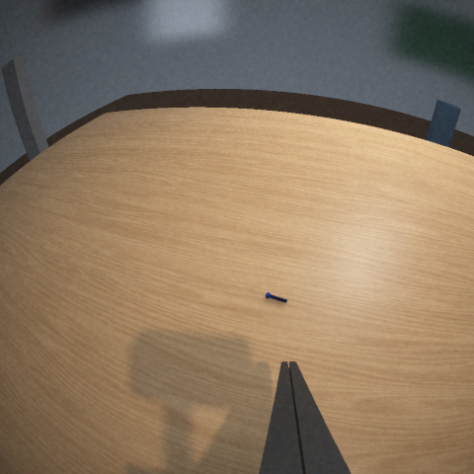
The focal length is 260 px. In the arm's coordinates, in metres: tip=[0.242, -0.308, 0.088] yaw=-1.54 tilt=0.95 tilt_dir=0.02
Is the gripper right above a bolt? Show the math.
Bolt: at (275, 297)
Spot straight below the gripper: (281, 387)
Error right in the image ≈ -0.003 m
Error up in the image ≈ 0.067 m
Image right, in the arm's axes = (cos(yaw), sin(yaw)) = (cos(-1.54), sin(-1.54)) = (0.031, -1.000)
Image up, in the arm's axes = (-sin(yaw), cos(yaw)) = (1.000, 0.031)
Move = error right × image right + error up × image up = -0.003 × (0.031, -1.000) + 0.067 × (1.000, 0.031) = (0.067, 0.005) m
New position = tip + move = (0.242, -0.308) + (0.067, 0.005) = (0.309, -0.303) m
Distance to move = √(0.067² + 0.005²) = 0.067 m
Lined up (within 0.02 m)? 0.067 ≥ 0.02, so no
